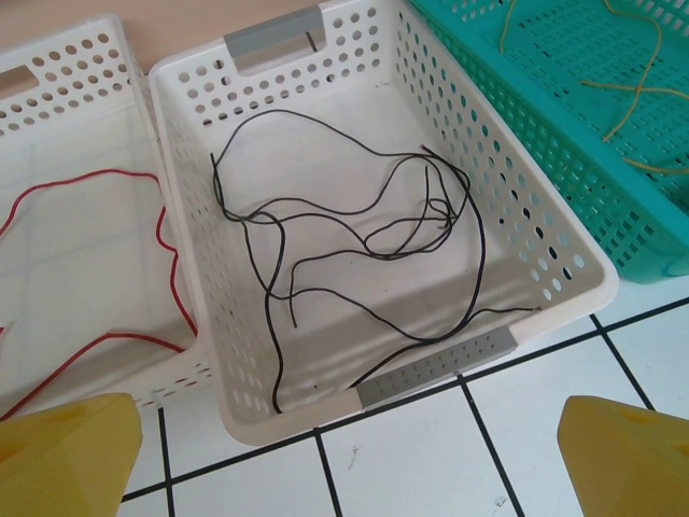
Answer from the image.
lateral correction for the white basket at column 362, row 81: right
sideways move to the teal basket at column 563, row 42 (cm): right 20.6
the white basket at column 362, row 81 approach depth from the jaw tips (cm): 36.0
